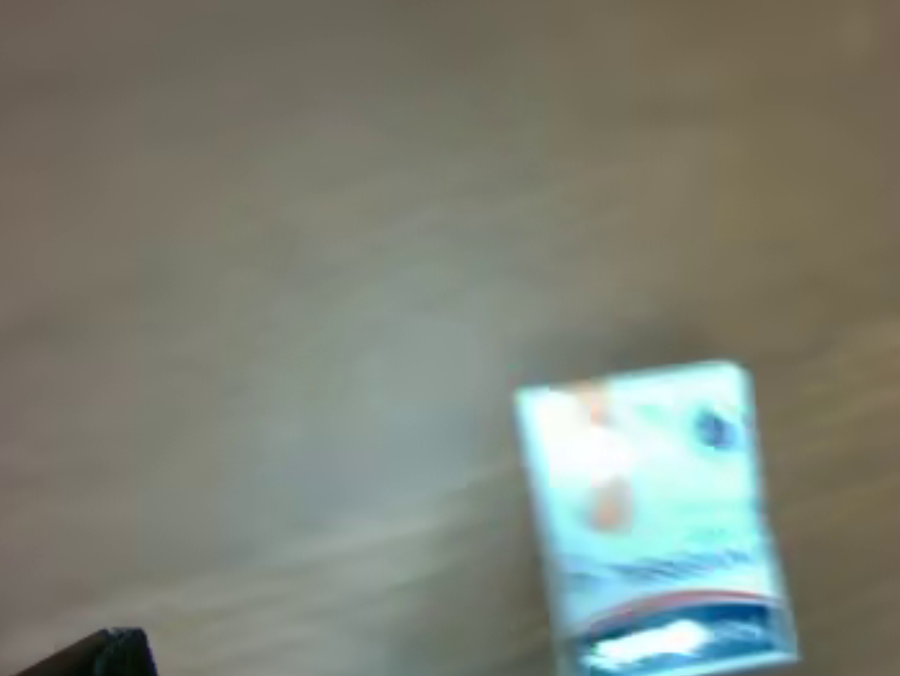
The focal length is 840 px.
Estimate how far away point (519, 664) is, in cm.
33.2
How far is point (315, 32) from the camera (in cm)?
36.4
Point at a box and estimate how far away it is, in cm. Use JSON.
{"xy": [638, 439], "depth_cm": 31.0}
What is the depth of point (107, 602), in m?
0.326
